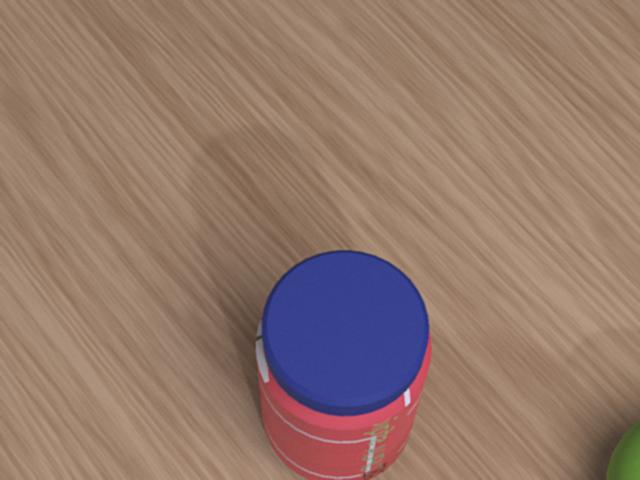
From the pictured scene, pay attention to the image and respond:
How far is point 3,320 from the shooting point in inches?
20.16

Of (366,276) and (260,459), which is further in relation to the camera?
(260,459)

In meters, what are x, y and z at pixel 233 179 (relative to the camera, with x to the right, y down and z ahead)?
(-0.040, -0.028, 0.544)

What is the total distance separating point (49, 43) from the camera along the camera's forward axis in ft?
1.888

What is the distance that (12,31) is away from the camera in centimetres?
57.8

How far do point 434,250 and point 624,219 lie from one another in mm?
89

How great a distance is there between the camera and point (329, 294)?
406 mm

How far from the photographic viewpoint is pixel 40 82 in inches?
22.27

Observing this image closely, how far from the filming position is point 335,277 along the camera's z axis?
1.342 feet

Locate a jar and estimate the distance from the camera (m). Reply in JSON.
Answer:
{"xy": [342, 364], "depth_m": 0.395}

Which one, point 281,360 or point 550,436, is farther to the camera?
point 550,436

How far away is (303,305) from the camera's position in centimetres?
40.4

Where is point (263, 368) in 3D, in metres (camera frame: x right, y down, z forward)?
(-0.020, 0.045, 0.414)

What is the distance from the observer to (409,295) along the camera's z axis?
0.406m

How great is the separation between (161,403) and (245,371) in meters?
0.038

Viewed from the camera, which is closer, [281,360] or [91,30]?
[281,360]

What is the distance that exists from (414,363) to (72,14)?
28.7 centimetres

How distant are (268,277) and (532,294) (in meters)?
0.117
